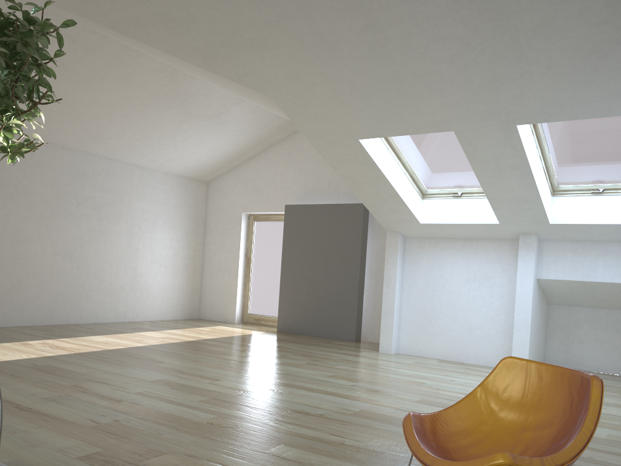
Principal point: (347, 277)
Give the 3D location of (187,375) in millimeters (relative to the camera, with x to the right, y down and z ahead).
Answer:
(-1537, 933, 5148)

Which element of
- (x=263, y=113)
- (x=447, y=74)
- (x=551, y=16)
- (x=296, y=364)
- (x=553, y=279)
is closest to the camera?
(x=551, y=16)

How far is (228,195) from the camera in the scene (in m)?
10.6

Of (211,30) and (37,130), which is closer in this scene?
(211,30)

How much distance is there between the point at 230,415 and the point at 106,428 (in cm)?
82

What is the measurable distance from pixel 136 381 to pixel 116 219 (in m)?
5.31

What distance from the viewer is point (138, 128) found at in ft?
27.6

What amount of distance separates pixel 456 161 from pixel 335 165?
4.63 feet

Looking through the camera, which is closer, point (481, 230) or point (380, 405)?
point (380, 405)

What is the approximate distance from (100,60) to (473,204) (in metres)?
5.00

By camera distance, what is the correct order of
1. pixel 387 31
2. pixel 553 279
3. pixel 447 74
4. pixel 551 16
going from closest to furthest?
pixel 551 16, pixel 387 31, pixel 447 74, pixel 553 279

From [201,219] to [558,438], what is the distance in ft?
31.8

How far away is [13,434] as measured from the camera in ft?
10.2

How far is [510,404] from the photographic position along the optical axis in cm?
239

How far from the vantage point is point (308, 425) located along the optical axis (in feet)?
12.1

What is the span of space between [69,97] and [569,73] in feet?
20.8

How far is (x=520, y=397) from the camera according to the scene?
7.81 feet

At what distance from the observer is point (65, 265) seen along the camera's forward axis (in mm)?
8486

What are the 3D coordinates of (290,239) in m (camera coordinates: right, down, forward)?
(-1.00, -0.67, 9.40)

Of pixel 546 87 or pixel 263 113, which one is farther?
pixel 263 113

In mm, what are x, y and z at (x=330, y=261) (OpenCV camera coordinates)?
(-282, -264, 8953)

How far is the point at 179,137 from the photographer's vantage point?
8958 millimetres

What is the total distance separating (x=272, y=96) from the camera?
5.34m
